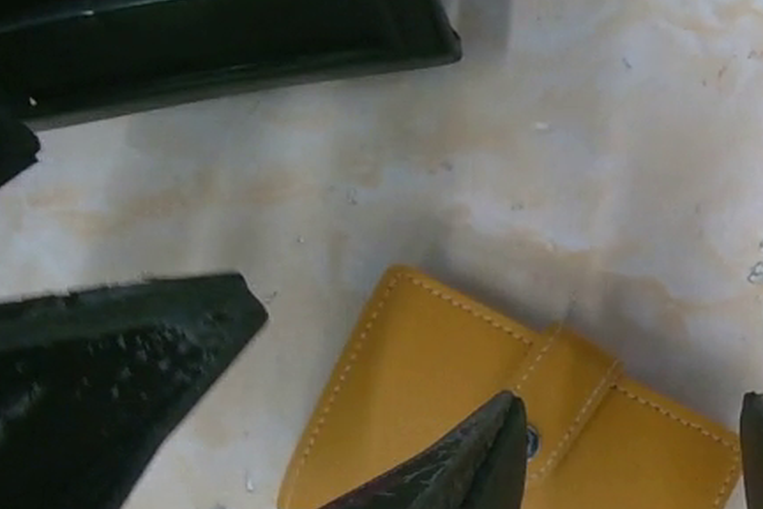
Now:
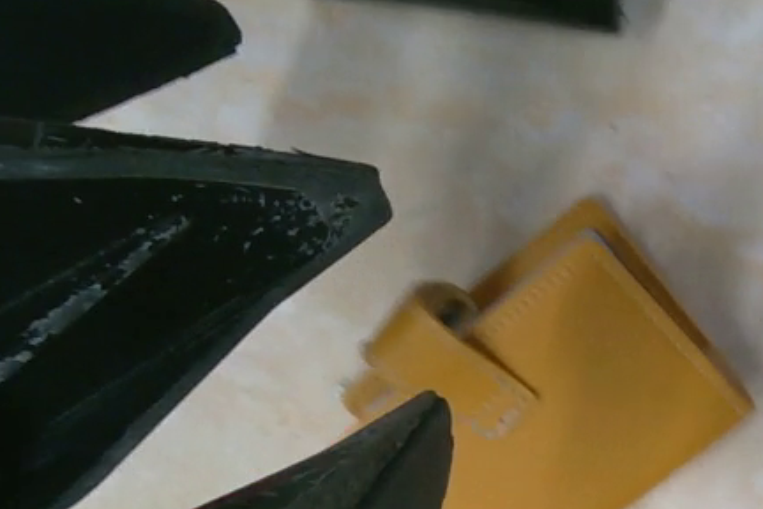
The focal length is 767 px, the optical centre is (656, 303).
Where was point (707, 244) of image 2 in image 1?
[576, 270]
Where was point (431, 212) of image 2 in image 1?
[272, 299]
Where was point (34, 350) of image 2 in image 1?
moved
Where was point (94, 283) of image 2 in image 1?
moved
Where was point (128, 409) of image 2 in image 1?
moved
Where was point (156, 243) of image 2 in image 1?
moved
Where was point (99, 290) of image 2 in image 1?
moved
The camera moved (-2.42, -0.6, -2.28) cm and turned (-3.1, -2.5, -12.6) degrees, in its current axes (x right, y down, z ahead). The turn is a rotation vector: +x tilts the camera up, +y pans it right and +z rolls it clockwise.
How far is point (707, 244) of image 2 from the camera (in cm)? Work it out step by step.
In image 1: (576, 270)
Lens distortion: small
Corrected for the turn = (576, 270) rotated by (3.1, 2.5, 12.6) degrees = (623, 216)
Disparity in x = 623 − 707 = -84 px
Pixels from centre = 623 − 656 = -33 px
Depth = (focal length × move right − pixels from centre × move ahead) ÷ disparity = (767 × (-2.42) − (-33) × (-2.28)) ÷ (-84) = (-1856.14 − 75.24) ÷ (-84) = -1931.38 ÷ (-84) = 23.0 cm
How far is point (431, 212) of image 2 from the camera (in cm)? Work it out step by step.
In image 1: (272, 299)
Lens distortion: small
Corrected for the turn = (272, 299) rotated by (3.1, 2.5, 12.6) degrees = (325, 179)
Disparity in x = 325 − 431 = -106 px
Pixels from centre = 325 − 656 = -331 px
Depth = (focal length × move right − pixels from centre × move ahead) ÷ disparity = (767 × (-2.42) − (-331) × (-2.28)) ÷ (-106) = (-1856.14 − 754.68) ÷ (-106) = -2610.82 ÷ (-106) = 24.6 cm
